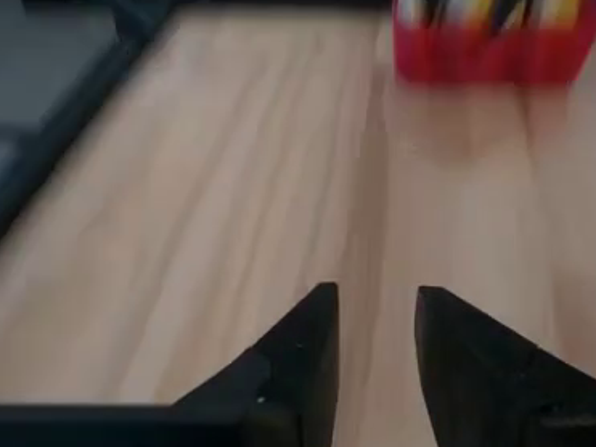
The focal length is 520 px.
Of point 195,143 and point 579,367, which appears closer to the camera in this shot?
point 579,367

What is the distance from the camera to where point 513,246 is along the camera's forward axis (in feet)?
1.129

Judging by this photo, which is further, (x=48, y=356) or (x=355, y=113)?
(x=355, y=113)

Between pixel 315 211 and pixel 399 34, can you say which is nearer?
pixel 315 211

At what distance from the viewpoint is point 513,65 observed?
45.5 cm

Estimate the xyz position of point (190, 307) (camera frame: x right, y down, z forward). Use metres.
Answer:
(-0.066, 0.052, 0.330)

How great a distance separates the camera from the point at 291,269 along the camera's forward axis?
1.135ft

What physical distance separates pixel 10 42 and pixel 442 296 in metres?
2.727

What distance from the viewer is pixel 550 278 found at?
0.323 metres

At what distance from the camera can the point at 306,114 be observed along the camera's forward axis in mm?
463

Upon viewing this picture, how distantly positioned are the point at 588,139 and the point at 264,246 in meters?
0.283

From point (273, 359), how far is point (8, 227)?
37.8cm

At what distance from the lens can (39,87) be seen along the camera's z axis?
210.4 centimetres

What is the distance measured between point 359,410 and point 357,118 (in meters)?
0.263

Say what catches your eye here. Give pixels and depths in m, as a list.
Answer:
- red bin (495,58): 0.452 m

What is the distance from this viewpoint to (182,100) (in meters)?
0.490

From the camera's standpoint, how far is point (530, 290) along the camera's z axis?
318 mm

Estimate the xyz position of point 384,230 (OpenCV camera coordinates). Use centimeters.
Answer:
(6.1, 0.5, 36.2)
